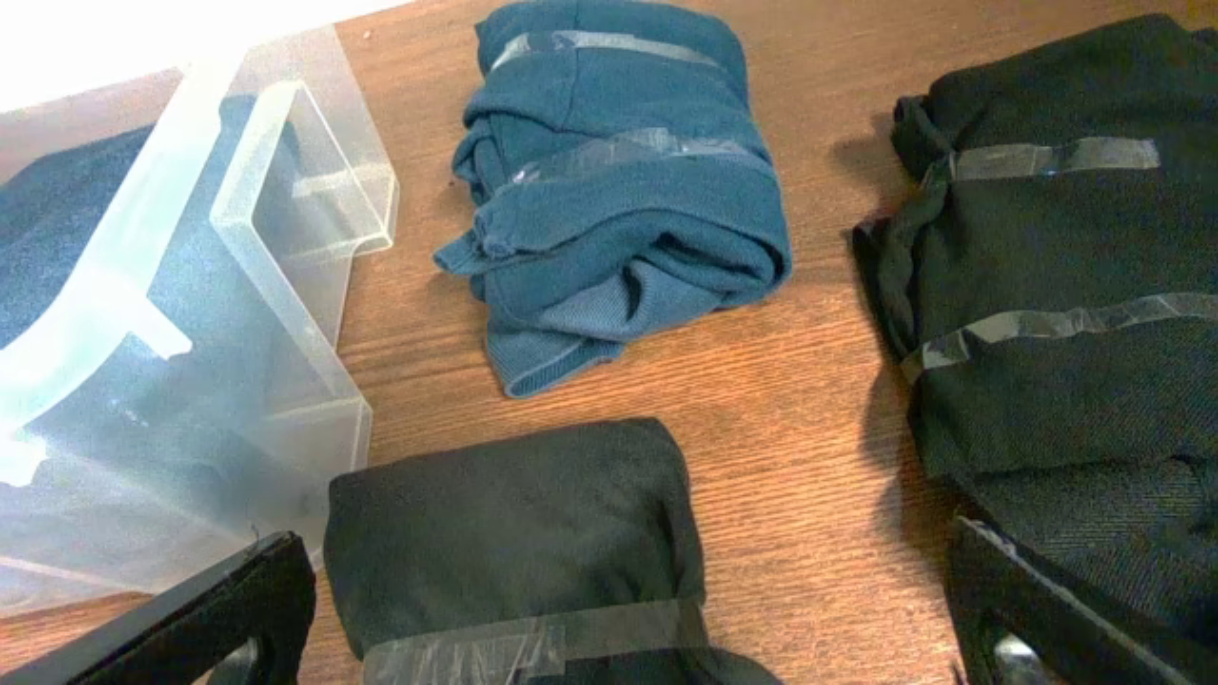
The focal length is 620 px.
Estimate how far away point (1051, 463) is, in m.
0.177
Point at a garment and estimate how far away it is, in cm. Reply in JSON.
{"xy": [623, 240], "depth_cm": 22.3}
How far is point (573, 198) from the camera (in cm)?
23.0
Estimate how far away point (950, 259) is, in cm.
23.0
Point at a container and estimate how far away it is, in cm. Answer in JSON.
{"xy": [231, 444], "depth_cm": 18.3}
